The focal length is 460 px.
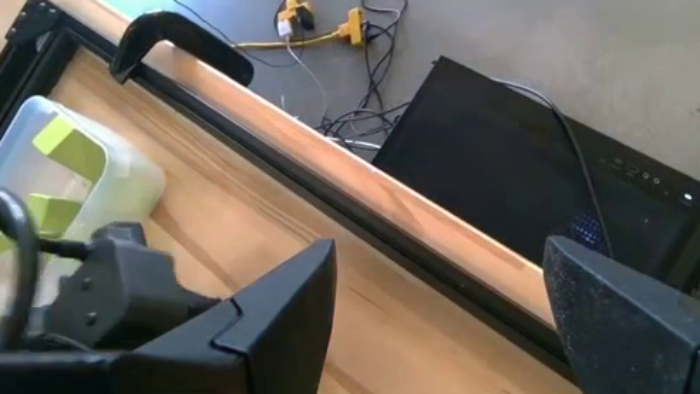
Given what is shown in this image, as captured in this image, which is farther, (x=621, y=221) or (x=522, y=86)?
(x=522, y=86)

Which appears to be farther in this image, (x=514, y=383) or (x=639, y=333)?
(x=514, y=383)

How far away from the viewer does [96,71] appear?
0.501 metres

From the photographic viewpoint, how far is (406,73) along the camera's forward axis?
1.327 m

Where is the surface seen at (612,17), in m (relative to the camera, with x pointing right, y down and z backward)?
(0.680, -0.465, -1.107)

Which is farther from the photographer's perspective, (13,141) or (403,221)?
(13,141)

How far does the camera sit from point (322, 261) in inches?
3.65

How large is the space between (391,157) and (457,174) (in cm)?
11.2

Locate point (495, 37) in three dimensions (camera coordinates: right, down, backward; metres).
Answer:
(0.406, -0.443, -1.229)

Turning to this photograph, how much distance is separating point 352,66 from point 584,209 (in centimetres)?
95.3

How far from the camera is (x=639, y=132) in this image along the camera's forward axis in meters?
1.039

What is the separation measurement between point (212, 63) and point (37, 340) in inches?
12.46

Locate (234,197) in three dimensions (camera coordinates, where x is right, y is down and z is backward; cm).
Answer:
(-9.5, 0.0, -40.0)

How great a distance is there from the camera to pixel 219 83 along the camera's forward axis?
42.3 cm

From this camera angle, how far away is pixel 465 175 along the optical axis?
0.683m

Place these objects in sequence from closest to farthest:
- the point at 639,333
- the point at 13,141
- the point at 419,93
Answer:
the point at 639,333 < the point at 13,141 < the point at 419,93

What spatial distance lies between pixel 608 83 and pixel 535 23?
0.843 feet

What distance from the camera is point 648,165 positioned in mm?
577

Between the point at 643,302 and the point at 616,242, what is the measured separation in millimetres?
598

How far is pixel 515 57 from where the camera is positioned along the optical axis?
119.7 cm

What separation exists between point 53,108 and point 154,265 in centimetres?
24.9

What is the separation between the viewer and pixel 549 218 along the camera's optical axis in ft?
2.037

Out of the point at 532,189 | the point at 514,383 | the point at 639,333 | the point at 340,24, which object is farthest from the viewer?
the point at 340,24
